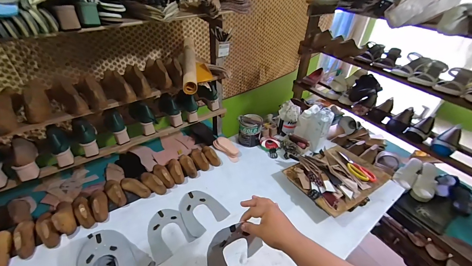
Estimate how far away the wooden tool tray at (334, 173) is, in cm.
91.3
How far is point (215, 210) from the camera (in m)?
0.803
